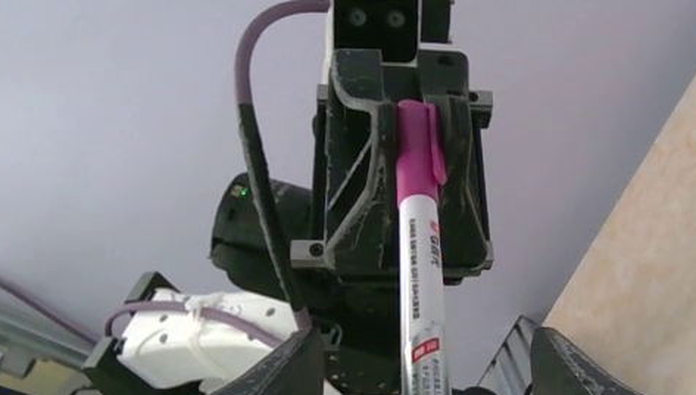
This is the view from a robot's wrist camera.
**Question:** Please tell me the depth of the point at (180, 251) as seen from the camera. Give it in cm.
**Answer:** Roughly 81.5 centimetres.

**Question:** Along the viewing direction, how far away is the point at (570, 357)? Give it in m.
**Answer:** Roughly 0.107 metres.

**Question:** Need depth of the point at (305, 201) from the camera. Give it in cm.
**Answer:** Roughly 34.3 centimetres.

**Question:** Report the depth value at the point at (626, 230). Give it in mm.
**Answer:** Roughly 656 millimetres.

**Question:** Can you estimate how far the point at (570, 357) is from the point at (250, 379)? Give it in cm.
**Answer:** Roughly 5.5 centimetres.

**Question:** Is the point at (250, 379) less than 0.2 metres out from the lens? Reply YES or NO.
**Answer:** YES.

